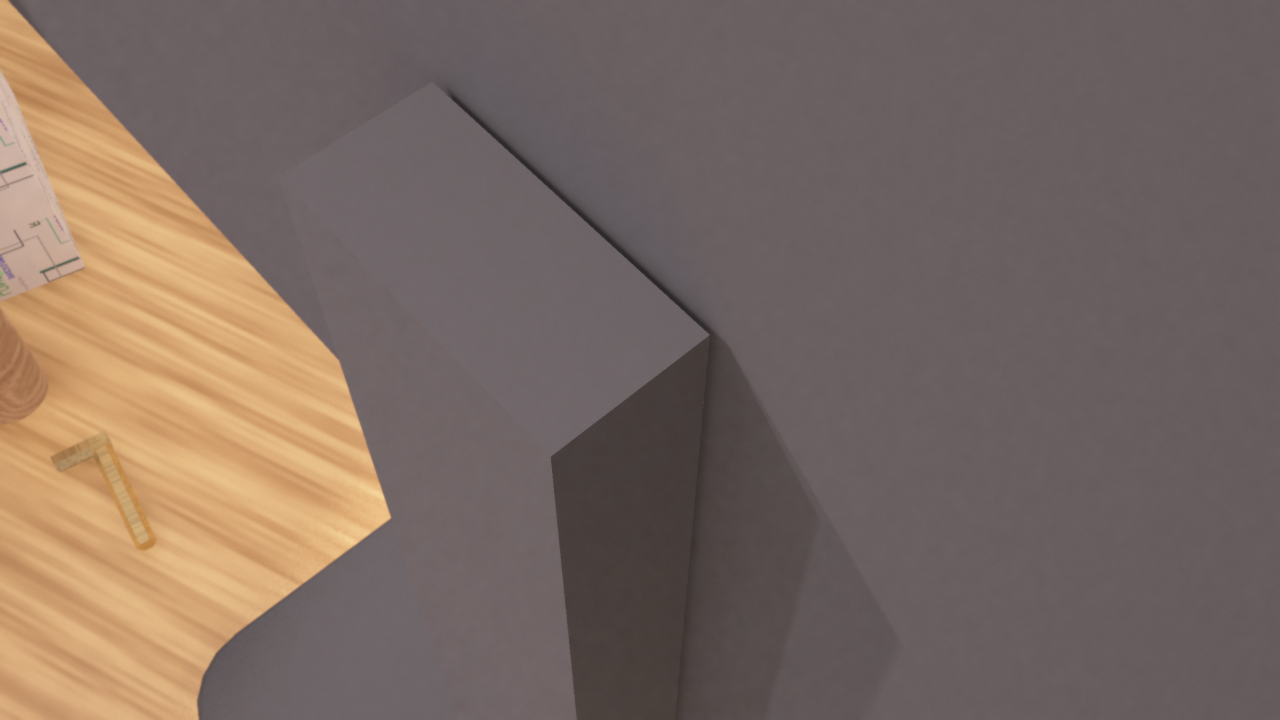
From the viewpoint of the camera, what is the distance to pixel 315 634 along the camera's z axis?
431 mm

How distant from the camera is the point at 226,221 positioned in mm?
360

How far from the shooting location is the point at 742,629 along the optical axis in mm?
229

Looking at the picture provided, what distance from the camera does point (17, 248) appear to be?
1.615 ft

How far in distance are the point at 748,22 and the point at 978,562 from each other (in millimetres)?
65

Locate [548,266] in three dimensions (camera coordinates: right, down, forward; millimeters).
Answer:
(-11, -12, 174)

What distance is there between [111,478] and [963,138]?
0.409 metres

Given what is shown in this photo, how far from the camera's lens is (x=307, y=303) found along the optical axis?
342mm

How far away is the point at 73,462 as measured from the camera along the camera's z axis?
469mm

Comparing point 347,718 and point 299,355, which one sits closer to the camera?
point 347,718

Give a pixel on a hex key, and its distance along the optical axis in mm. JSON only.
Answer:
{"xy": [113, 482], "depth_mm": 463}

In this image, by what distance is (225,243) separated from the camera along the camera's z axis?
0.523 metres

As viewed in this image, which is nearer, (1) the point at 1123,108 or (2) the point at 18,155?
(1) the point at 1123,108

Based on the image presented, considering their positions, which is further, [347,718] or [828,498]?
[347,718]

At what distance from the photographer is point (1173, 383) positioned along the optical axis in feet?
0.362

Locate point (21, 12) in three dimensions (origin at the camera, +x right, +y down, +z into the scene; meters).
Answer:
(-0.183, -0.103, 0.414)

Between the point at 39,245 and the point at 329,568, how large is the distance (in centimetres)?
16.6

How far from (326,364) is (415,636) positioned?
0.372 ft
